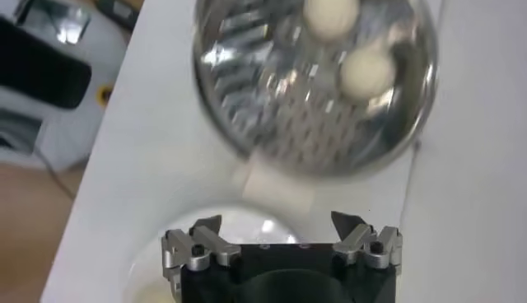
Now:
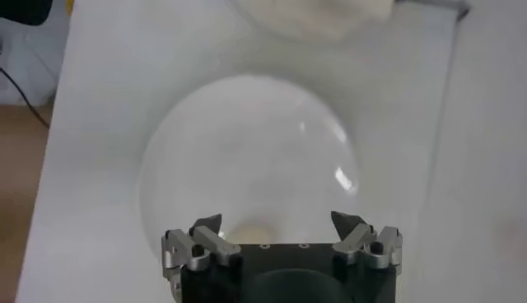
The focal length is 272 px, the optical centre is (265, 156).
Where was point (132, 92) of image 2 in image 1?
[127, 214]
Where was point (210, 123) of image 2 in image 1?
hidden
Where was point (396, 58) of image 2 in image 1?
[356, 184]
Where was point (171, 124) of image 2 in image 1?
[154, 243]
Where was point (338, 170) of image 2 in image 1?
hidden
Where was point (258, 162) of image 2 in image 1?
hidden
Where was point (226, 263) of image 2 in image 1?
on the gripper
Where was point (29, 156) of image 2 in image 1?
[45, 212]
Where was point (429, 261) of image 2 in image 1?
out of view
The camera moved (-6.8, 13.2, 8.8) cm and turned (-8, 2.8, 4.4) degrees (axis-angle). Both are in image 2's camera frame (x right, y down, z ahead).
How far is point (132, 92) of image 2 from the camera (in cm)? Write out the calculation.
In image 1: (127, 214)
Lens distortion: small
With the camera's turn undone = (127, 214) rotated by (8, -2.8, -4.4) degrees = (117, 187)
Disparity in y = 187 − 92 = 95 px
Pixels from centre = 187 − 156 = 31 px
Depth = (focal length × move down − pixels from centre × move ahead) ÷ disparity = (272 × 13.2 − 31 × 8.8) ÷ 95 = (3590.4 − 272.8) ÷ 95 = 3317.6 ÷ 95 = 34.9 cm
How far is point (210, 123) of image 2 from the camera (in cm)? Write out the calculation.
In image 1: hidden, so can't triangulate
Estimated depth ≈ 36.6 cm
